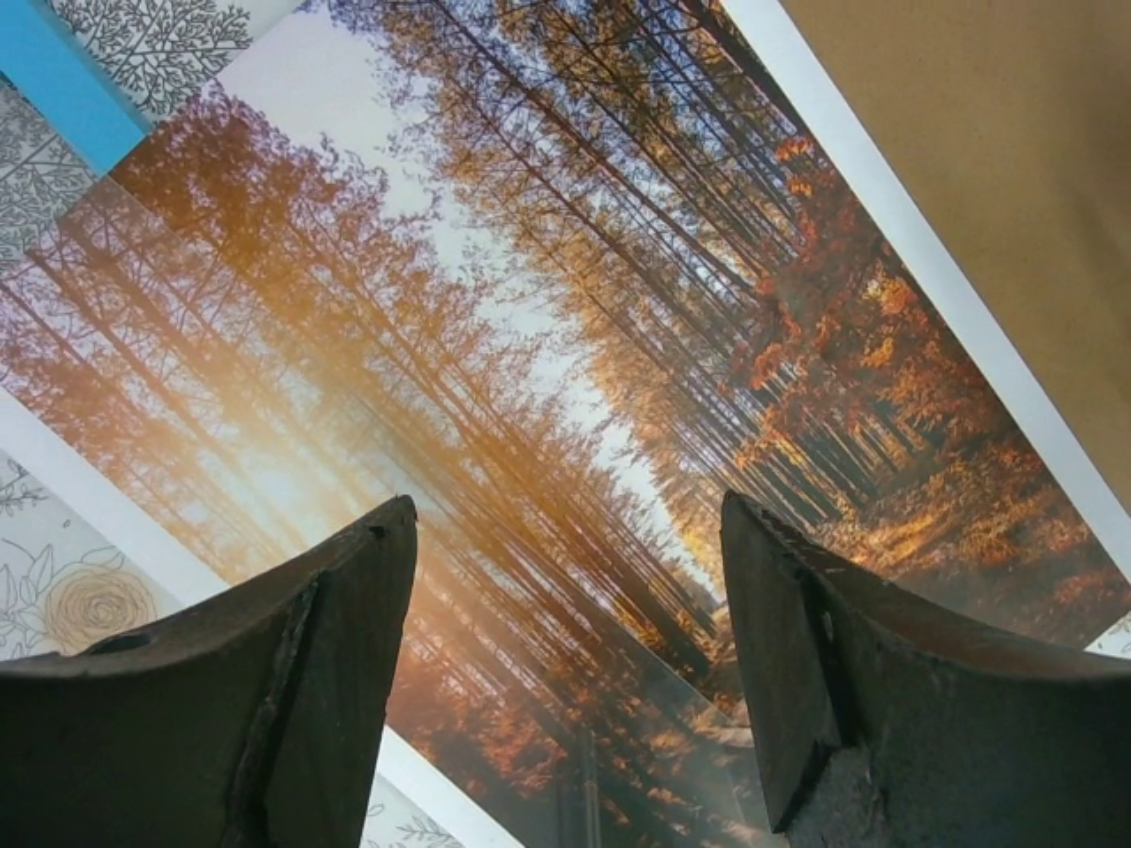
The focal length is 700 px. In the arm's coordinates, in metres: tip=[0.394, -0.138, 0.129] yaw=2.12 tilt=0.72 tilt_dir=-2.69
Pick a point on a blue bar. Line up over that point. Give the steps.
Blue bar: pixel (45, 62)
Spot straight below the gripper: (544, 438)
Error right in the picture ≈ -0.147 m
Error up in the picture ≈ 0.118 m
Picture right, in the arm's axes = (cos(yaw), sin(yaw)) = (cos(2.12), sin(2.12)) = (-0.522, 0.853)
Picture up, in the arm's axes = (-sin(yaw), cos(yaw)) = (-0.853, -0.522)
Move = error right × picture right + error up × picture up = -0.147 × (-0.522, 0.853) + 0.118 × (-0.853, -0.522) = (-0.024, -0.187) m
Goal = tip + move = (0.394, -0.138) + (-0.024, -0.187) = (0.370, -0.325) m
Distance to move = √((-0.024)² + (-0.187)²) = 0.189 m
Lined up before moving (within 0.02 m)? 0.189 ≥ 0.02, so no
